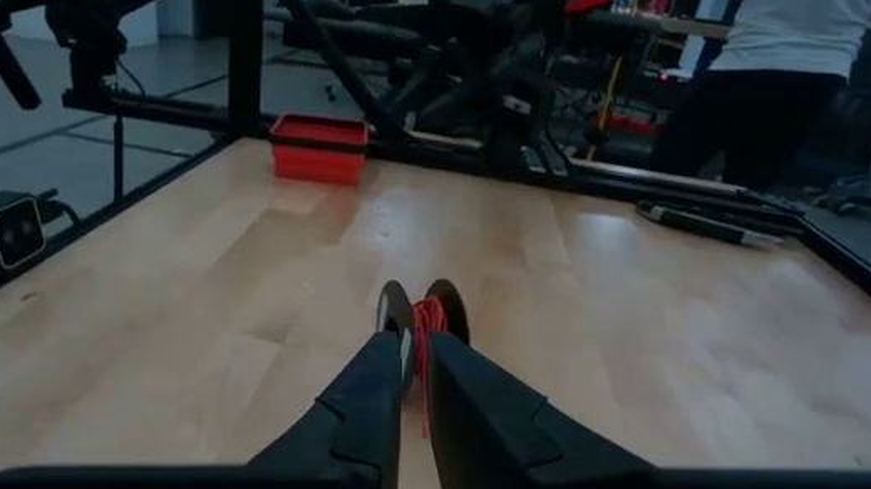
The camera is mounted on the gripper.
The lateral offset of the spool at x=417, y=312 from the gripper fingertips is 2.1 cm to the right.
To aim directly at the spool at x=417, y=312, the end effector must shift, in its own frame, down.
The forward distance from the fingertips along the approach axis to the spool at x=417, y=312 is 17.7 cm.
